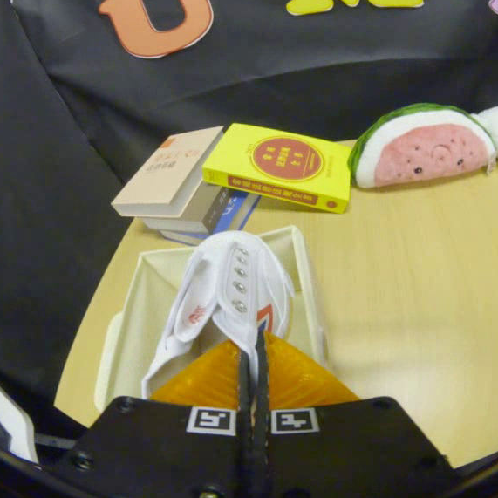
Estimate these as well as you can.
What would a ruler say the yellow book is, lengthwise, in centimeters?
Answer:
25.4
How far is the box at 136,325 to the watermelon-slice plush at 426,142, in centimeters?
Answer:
52.0
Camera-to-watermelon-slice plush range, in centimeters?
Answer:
40.6
